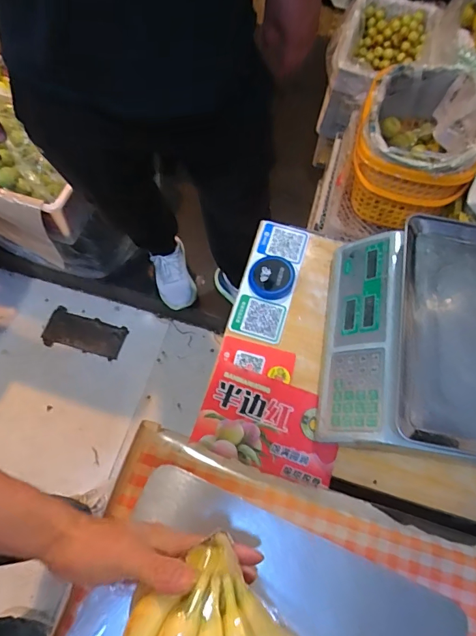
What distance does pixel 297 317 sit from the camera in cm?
72.1

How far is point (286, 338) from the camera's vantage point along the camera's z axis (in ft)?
2.31

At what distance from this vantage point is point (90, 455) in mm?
1248

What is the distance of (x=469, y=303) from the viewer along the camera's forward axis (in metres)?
0.60

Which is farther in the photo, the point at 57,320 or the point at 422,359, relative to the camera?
the point at 57,320

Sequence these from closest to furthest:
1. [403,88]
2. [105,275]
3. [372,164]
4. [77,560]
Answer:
[77,560]
[372,164]
[403,88]
[105,275]

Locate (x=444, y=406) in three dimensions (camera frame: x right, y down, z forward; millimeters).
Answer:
(256, 110, 539)

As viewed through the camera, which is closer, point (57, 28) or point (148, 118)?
point (57, 28)

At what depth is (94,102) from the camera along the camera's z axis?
716 mm

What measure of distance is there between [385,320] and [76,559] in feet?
1.58

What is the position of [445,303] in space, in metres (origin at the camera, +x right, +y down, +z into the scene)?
(0.287, -0.020, 0.598)

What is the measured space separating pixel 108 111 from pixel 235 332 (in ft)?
1.45

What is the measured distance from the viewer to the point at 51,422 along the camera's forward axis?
1.29 meters

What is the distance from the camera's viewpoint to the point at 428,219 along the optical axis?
66.0cm

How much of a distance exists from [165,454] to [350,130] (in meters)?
1.23

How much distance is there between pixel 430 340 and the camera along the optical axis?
57.1 cm

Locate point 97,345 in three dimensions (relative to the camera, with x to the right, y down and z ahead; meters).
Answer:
(-0.453, 0.089, 1.398)

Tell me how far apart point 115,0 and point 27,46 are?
16.1cm

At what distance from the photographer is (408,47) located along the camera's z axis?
4.873 feet

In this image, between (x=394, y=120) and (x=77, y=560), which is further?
(x=394, y=120)

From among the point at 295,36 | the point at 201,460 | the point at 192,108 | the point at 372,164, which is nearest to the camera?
the point at 201,460

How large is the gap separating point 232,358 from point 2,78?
1.24m

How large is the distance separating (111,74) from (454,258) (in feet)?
1.95
